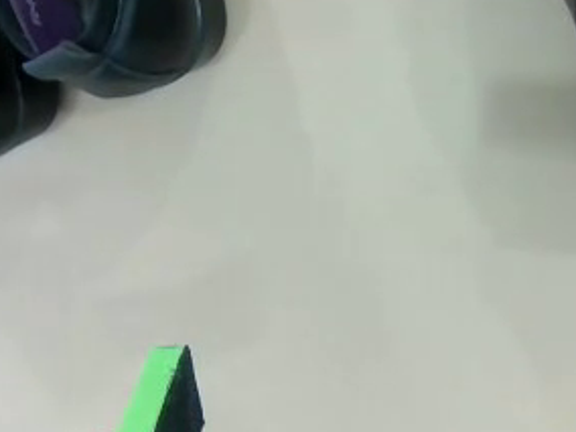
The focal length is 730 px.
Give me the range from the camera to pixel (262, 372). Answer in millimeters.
401 millimeters

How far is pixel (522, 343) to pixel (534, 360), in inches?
0.4 inches

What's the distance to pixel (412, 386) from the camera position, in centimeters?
37.0 centimeters

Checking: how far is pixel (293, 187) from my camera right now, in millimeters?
360 millimeters

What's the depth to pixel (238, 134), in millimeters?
362 millimeters

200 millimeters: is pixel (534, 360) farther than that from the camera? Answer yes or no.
yes

